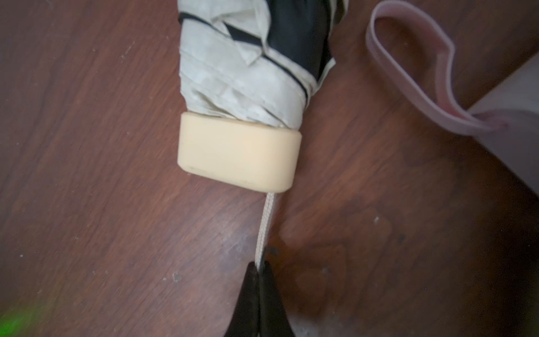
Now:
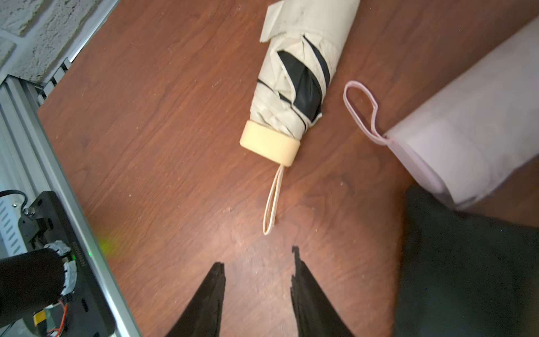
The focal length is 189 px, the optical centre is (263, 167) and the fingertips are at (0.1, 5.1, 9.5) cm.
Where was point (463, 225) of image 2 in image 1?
out of view
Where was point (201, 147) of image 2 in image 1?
[116, 168]
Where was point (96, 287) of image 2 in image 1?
out of view
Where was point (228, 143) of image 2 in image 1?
[159, 156]
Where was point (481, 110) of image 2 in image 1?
out of view
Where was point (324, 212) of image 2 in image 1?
[345, 277]
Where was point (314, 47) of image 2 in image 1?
out of view
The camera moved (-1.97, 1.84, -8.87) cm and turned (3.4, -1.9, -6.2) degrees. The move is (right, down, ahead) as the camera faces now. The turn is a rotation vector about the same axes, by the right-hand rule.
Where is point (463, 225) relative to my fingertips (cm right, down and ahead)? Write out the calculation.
In image 1: out of view, so can't triangulate
Estimated depth ≈ 12.8 cm
Right of the camera ≈ 13.6 cm
Down from the camera ≈ 3.7 cm
From the fingertips = (right, down, depth) - fingertips = (13.6, 3.7, 12.8) - (0.1, 5.1, 9.5) = (13.5, -1.4, 3.3) cm
Would closing now pinch that exact spot? no
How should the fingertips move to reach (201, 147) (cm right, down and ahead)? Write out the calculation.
In image 1: (116, 168)
Lens distortion: small
With the camera's turn undone = (116, 168) rotated by (-3.4, 1.9, 6.2) degrees = (126, 164)
Parallax in x = 126 - 201 = -75 px
Pixels from centre = 126 - 263 = -137 px
Depth = (focal length * move right - pixels from centre * move ahead) / parallax = (189 * (-1.97) - (-137) * (-8.87)) / (-75) = (-372.33 - 1215.19) / (-75) = -1587.52 / (-75) = 21.2 cm
Right of the camera ≈ -7.0 cm
Down from the camera ≈ -2.1 cm
From the fingertips = (right, down, depth) - fingertips = (-7.0, -2.1, 21.2) - (0.1, 5.1, 9.5) = (-7.1, -7.2, 11.7) cm
Would closing now pinch that exact spot? no
